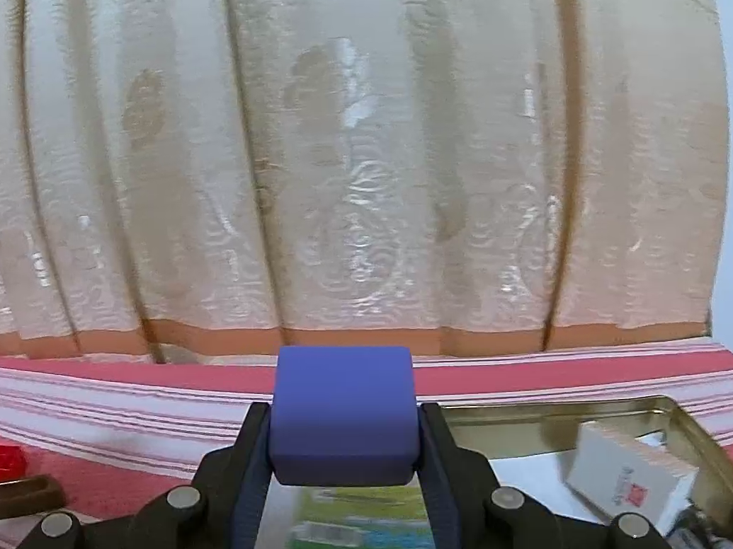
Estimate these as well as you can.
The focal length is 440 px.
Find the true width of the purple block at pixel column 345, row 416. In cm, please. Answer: 3.8 centimetres
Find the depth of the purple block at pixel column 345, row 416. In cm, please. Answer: 10.9 centimetres
